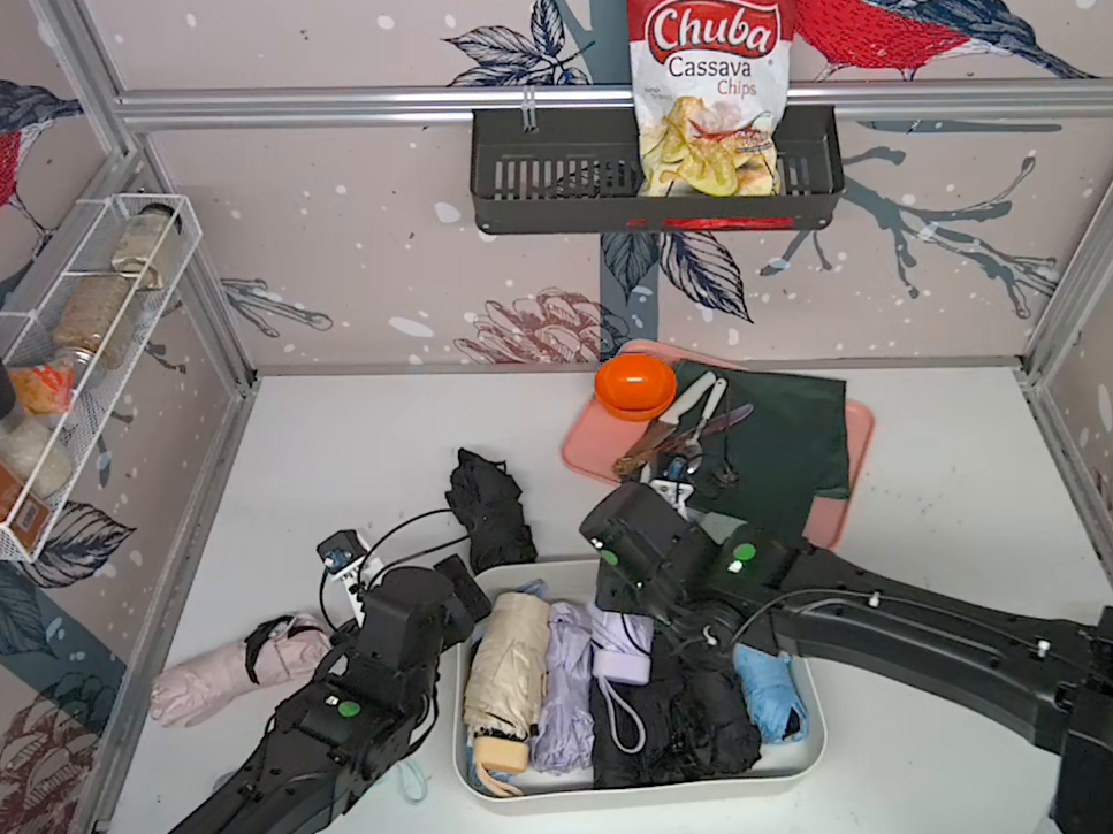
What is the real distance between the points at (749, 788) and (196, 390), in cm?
89.4
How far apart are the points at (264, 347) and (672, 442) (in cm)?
62.2
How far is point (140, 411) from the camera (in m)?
1.03
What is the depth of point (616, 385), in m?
1.14
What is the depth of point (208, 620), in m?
0.97
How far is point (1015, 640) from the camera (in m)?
0.48
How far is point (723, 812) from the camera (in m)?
0.84
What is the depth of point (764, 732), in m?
0.85
